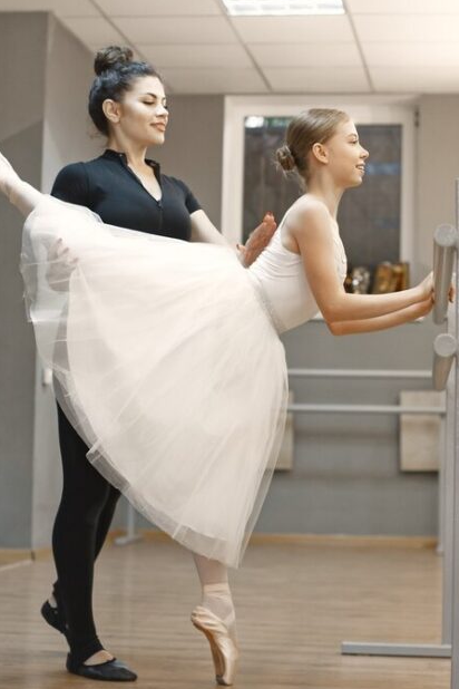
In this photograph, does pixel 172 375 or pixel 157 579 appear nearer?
pixel 172 375

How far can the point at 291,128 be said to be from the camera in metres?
2.86

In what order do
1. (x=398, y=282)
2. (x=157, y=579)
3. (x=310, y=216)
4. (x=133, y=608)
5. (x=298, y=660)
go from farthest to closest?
(x=398, y=282), (x=157, y=579), (x=133, y=608), (x=298, y=660), (x=310, y=216)

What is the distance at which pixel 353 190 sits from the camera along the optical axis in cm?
772

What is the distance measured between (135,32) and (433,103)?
1.89 meters

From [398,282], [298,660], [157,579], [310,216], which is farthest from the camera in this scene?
[398,282]

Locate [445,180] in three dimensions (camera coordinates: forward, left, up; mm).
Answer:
(7527, -1218, 927)

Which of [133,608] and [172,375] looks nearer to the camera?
[172,375]

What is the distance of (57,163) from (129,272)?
12.2 feet

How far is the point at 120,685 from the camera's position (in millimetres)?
3041

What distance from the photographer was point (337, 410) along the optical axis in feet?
22.4

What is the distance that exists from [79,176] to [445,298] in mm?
1065

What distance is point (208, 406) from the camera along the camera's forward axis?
9.26 ft

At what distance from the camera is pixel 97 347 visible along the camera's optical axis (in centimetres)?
283

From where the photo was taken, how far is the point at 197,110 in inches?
308

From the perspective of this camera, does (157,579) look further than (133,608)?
Yes

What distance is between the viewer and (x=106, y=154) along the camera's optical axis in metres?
3.19

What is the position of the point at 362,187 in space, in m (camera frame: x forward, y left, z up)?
(7.85, -0.78, 0.92)

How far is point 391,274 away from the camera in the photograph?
754 cm

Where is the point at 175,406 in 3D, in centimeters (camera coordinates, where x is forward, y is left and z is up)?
(279, 11, -13)

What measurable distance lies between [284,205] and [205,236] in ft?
15.0

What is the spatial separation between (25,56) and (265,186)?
6.49ft

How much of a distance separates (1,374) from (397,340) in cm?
235
